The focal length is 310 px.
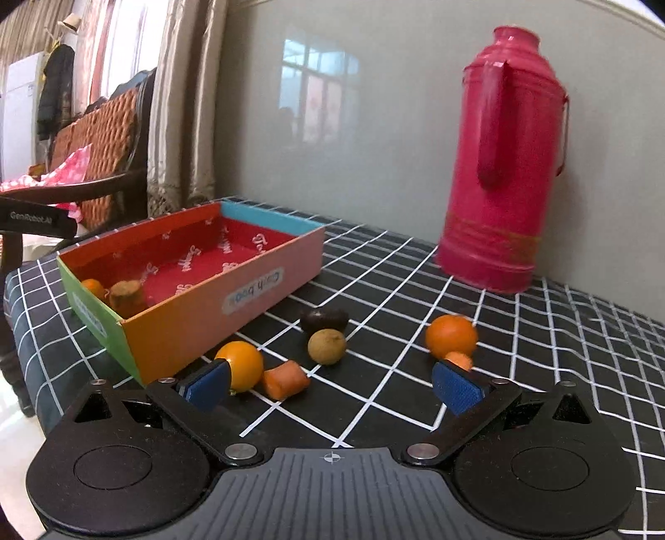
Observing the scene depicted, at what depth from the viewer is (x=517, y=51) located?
0.816 feet

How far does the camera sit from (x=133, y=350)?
15.6cm

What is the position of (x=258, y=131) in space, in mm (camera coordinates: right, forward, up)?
(-172, 640, 362)

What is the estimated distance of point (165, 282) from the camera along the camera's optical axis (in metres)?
0.302

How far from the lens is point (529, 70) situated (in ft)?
0.785

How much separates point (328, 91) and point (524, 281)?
49.1 cm

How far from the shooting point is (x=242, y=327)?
25.6 centimetres

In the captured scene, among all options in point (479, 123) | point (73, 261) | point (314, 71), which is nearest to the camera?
point (73, 261)

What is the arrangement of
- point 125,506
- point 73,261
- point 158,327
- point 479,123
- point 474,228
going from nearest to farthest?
point 125,506
point 158,327
point 73,261
point 479,123
point 474,228

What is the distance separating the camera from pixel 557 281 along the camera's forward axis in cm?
42.5

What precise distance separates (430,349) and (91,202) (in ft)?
3.597

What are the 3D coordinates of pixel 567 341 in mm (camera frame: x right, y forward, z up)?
(260, 268, -59)

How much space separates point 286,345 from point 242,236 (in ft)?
0.692

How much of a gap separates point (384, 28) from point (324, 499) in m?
0.651

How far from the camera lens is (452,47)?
0.383 m

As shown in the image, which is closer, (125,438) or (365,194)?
(125,438)

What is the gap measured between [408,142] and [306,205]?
25.3 centimetres

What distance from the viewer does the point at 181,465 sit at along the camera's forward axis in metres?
0.048

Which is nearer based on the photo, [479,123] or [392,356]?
[392,356]

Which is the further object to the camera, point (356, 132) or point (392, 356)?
point (356, 132)

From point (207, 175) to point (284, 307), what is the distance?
55.6 centimetres

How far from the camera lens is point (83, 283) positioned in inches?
8.95

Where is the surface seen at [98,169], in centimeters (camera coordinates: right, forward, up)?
(-78.9, 76.7, 39.7)
